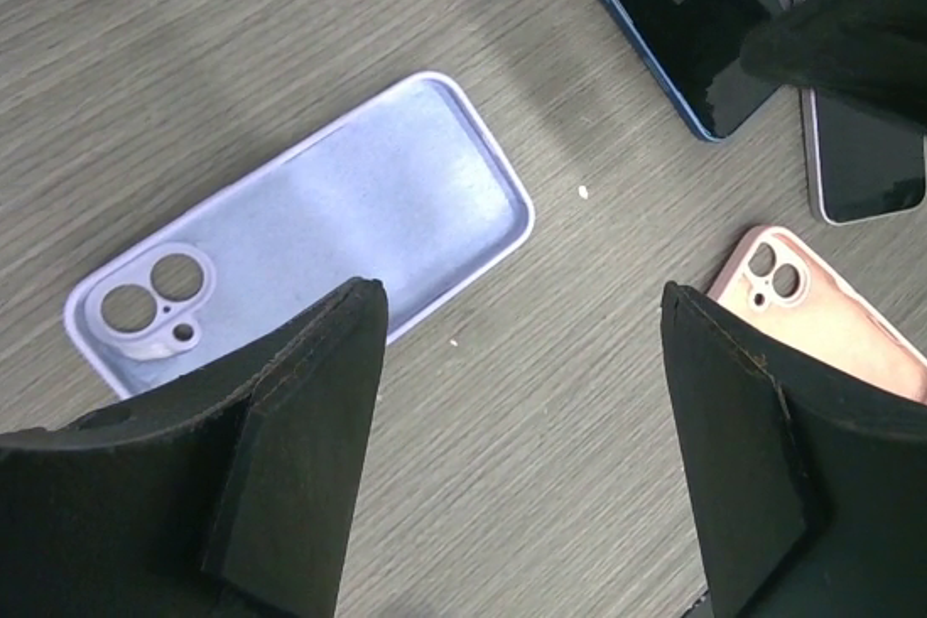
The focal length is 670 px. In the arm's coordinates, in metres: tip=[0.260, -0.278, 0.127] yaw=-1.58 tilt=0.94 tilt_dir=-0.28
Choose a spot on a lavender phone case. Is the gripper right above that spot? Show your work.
Lavender phone case: at (402, 195)
Where the gripper would land: (426, 268)
Error right in the picture ≈ -0.009 m
Error up in the picture ≈ 0.028 m
Picture right, in the arm's axes = (cos(yaw), sin(yaw)) = (cos(-1.58), sin(-1.58)) = (-0.009, -1.000)
Picture up, in the arm's axes = (-sin(yaw), cos(yaw)) = (1.000, -0.009)
Move = error right × picture right + error up × picture up = -0.009 × (-0.009, -1.000) + 0.028 × (1.000, -0.009) = (0.028, 0.009) m
Goal = tip + move = (0.260, -0.278) + (0.028, 0.009) = (0.288, -0.269) m
Length of the move = √(0.028² + 0.009²) = 0.029 m
Lined up (within 0.02 m)? 0.029 ≥ 0.02, so no
